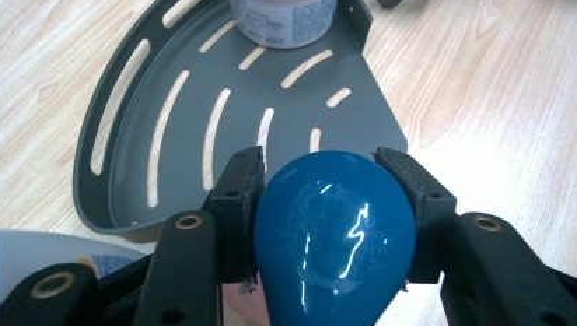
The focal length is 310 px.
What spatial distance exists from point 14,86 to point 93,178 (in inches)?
5.26

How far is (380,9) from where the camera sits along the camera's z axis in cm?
28.3

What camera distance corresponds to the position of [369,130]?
23.6 cm

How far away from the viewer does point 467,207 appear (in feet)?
0.710

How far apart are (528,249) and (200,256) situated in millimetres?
67

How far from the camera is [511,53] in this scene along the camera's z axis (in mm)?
265

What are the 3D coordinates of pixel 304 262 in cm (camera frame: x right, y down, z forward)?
(0.4, 2.3, 7.0)

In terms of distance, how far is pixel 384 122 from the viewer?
0.783 ft

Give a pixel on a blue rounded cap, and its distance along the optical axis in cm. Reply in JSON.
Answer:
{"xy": [335, 239], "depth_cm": 7.1}

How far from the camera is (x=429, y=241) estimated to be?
0.079 metres

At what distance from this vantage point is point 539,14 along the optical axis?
0.281m

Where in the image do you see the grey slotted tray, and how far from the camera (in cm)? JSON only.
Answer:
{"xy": [168, 135], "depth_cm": 23.6}

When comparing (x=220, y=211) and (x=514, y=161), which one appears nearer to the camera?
(x=220, y=211)

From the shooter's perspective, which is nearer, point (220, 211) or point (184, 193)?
point (220, 211)

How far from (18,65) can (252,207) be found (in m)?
0.296

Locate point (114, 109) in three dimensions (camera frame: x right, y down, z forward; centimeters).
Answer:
(-13.9, -4.3, 24.3)

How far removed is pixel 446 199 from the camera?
7.6 centimetres

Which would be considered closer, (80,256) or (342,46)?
(80,256)

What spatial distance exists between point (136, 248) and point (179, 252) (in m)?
0.168
